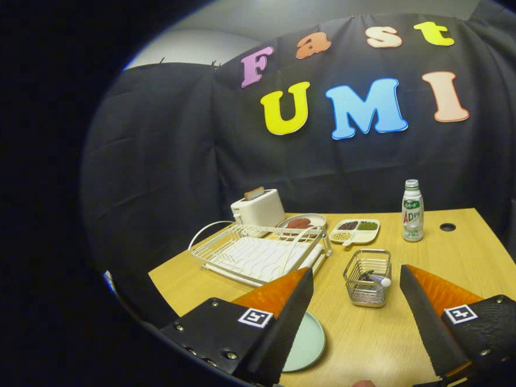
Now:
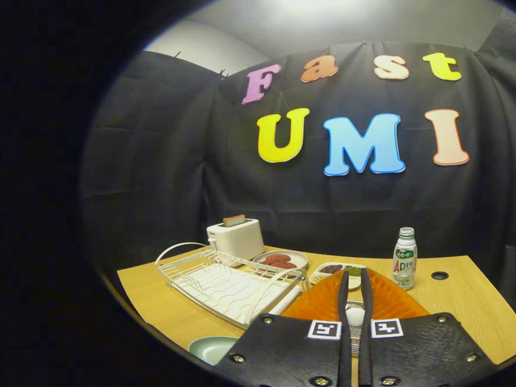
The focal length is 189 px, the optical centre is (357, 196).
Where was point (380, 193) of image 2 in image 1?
[387, 151]
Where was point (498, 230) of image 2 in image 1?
[503, 185]
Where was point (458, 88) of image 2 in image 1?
[452, 52]
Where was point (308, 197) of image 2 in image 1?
[321, 162]
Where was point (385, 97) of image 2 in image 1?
[382, 64]
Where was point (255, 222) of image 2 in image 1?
[274, 191]
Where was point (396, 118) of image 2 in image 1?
[394, 82]
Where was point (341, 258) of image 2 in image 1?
[356, 215]
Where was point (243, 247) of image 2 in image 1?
[266, 217]
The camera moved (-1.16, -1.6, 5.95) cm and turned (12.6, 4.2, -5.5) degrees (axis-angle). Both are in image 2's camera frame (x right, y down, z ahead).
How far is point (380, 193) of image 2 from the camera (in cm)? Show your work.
Match in image 1: (387, 151)
Lens distortion: too large to triangulate
Depth by eye ≈ 77.5 cm
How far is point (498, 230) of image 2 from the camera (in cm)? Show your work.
Match in image 1: (503, 185)
Lens distortion: too large to triangulate
Depth by eye ≈ 66.0 cm
